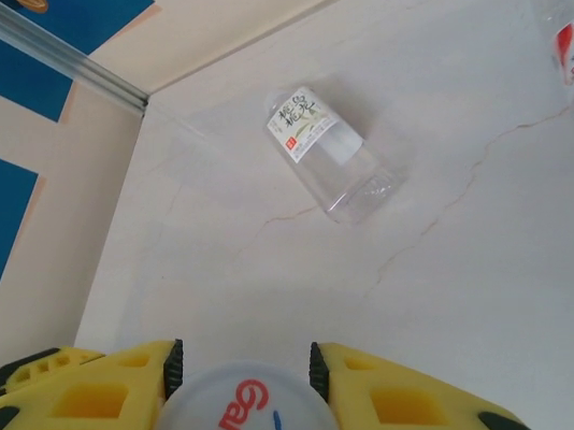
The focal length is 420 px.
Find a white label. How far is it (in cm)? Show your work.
Pixel: (303, 117)
Edges: (279, 143), (320, 102)
Size in the image = √((320 − 279)² + (143 − 102)²) = 58 px
Real size ≈ 5.7 cm
Distance from the camera = focal length × real size ÷ size in the image = 420 × 5.7 ÷ 58 = 41.3 cm
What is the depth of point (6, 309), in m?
0.721
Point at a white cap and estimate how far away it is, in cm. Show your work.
Pixel: (239, 415)
Edges: (160, 416), (332, 416)
Size in the image = 332 − 160 = 172 px
Real size ≈ 2.9 cm
Distance from the camera = focal length × real size ÷ size in the image = 420 × 2.9 ÷ 172 = 7.1 cm
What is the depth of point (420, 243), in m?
0.342
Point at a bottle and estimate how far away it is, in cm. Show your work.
Pixel: (348, 180)
Edges: (297, 174), (351, 129)
Size in the image = √((351 − 297)² + (174 − 129)²) = 70 px
Real size ≈ 6.6 cm
Distance from the camera = focal length × real size ÷ size in the image = 420 × 6.6 ÷ 70 = 39.6 cm
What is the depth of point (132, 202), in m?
0.747
